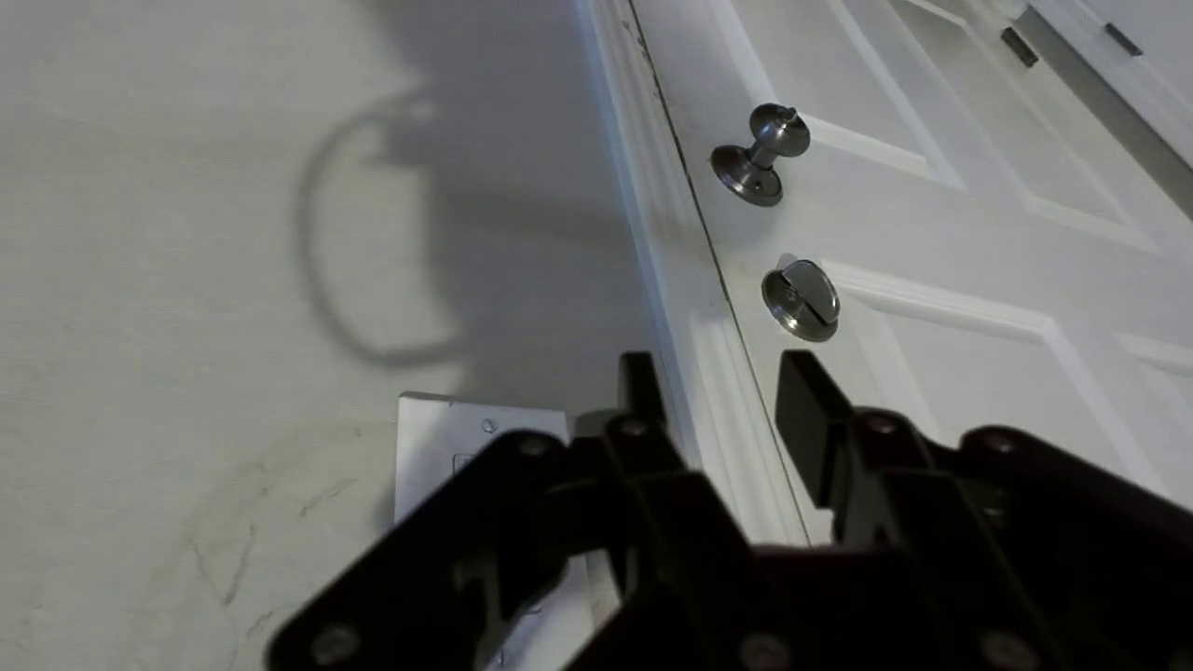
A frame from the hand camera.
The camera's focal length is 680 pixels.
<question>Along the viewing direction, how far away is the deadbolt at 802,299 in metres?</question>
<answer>0.480</answer>
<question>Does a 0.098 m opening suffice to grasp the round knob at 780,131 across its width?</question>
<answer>yes</answer>
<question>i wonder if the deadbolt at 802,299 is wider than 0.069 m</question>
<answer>no</answer>
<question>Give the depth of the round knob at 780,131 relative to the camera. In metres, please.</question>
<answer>0.523</answer>
